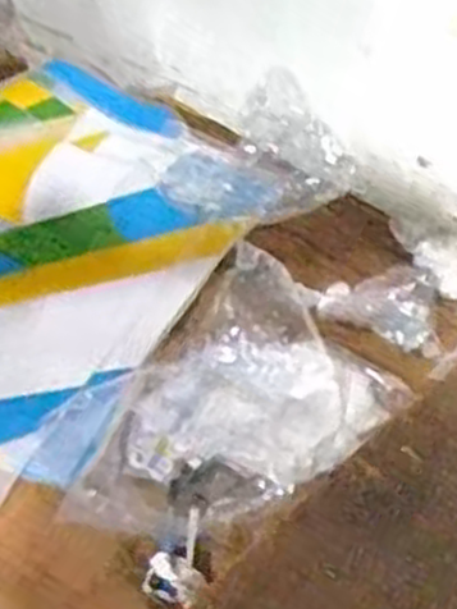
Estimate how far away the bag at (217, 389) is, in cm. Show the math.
Endpoints: (275, 258), (68, 519)
Physical size ≈ 29.5 cm
Size in pixels = √((275 - 68)² + (519 - 258)²) = 333 px
Focal length ≈ 1010 px
Distance from the camera = focal length × physical size / size in pixels = 1010 × 29.5 / 333 = 89.5 cm
